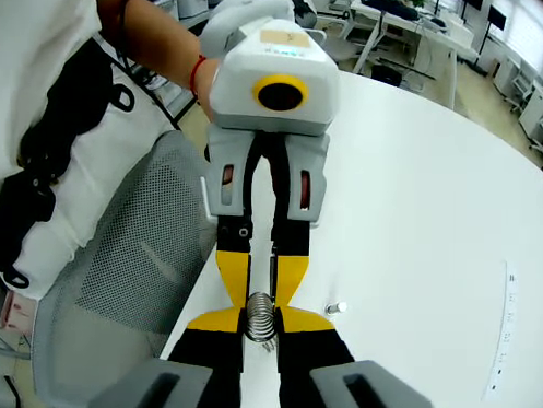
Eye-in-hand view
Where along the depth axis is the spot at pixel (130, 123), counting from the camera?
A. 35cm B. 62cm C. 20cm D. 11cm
C
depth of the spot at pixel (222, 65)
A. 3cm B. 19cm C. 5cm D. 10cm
D
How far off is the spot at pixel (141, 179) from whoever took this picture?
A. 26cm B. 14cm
A
